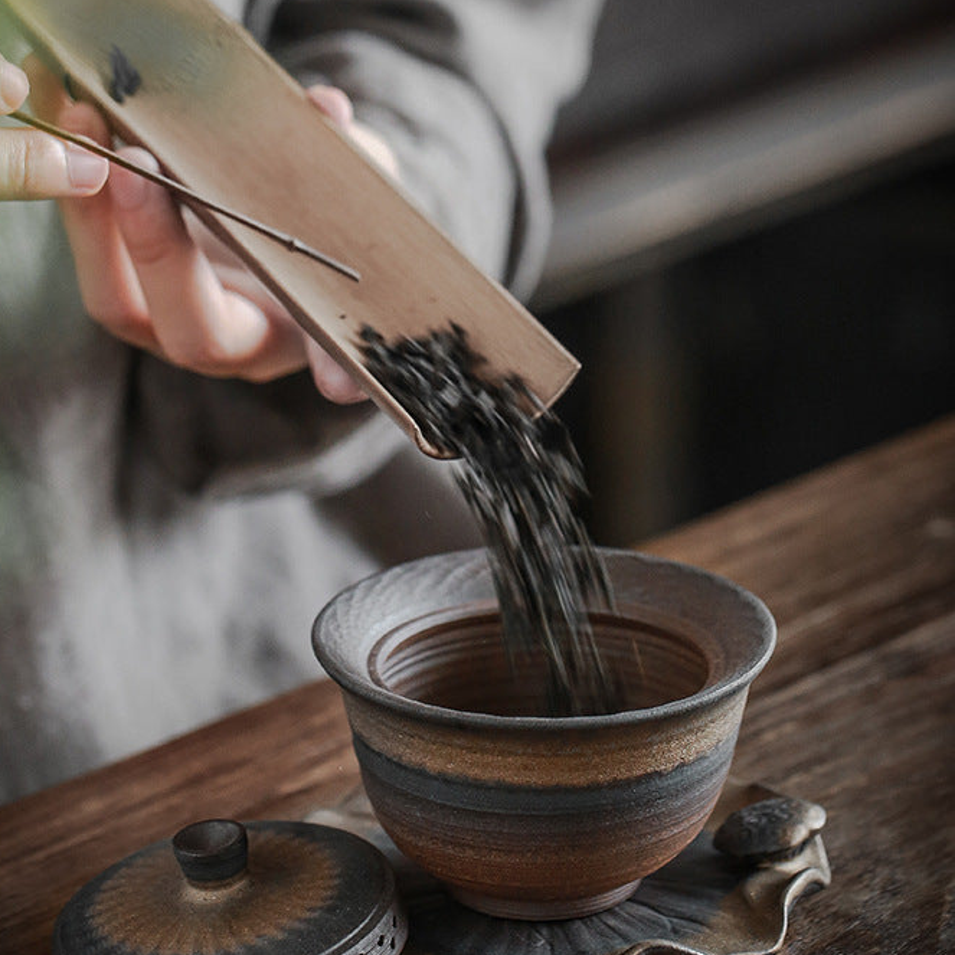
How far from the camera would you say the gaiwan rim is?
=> 513mm
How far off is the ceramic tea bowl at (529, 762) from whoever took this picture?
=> 439mm
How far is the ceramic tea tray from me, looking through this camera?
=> 468mm
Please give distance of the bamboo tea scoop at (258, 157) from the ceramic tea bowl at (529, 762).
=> 180mm
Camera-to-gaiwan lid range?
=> 453mm
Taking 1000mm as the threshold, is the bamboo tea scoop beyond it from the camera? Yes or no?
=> no
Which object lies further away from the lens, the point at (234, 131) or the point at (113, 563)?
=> the point at (113, 563)
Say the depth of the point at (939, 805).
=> 521mm
